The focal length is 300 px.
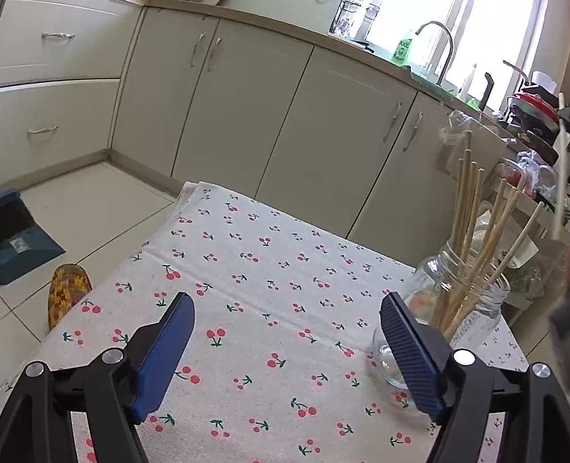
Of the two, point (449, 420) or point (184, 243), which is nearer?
point (449, 420)

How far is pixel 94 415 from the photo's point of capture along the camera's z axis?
4.6 cm

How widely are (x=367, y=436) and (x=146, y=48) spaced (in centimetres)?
133.8

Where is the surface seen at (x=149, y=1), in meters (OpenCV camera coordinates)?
(-0.560, -0.934, 0.852)

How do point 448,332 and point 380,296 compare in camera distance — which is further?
point 380,296

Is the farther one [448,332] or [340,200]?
[340,200]

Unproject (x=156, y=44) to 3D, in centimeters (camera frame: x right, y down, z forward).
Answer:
(-52.0, -74.2, 93.7)

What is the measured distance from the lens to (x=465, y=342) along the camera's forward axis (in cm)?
18.6

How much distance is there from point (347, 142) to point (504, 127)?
2.671ft

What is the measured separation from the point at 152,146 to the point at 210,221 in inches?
39.19

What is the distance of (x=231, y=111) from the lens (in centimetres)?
99.7

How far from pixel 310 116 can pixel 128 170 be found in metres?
0.84

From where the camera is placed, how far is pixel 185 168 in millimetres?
1135

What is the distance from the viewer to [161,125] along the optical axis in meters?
1.08

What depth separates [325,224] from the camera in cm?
109.2

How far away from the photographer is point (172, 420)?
0.13m

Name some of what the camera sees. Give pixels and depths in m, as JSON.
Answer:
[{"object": "table", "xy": [268, 339], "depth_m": 0.219}]

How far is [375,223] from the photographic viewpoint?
1.03 metres
